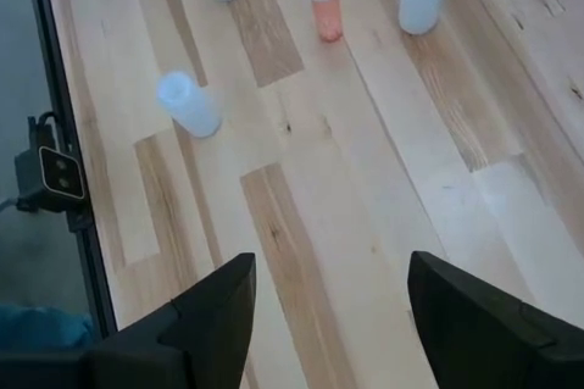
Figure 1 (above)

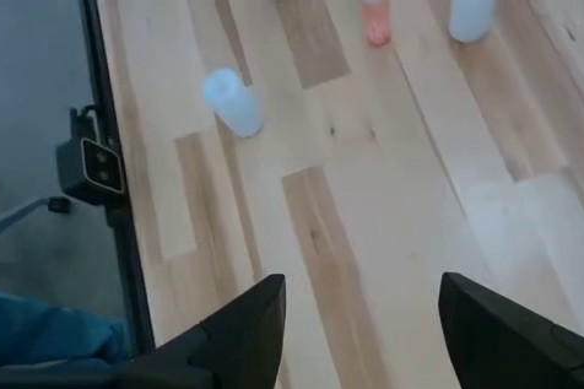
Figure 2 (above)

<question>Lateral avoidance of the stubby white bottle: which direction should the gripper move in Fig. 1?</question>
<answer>Left</answer>
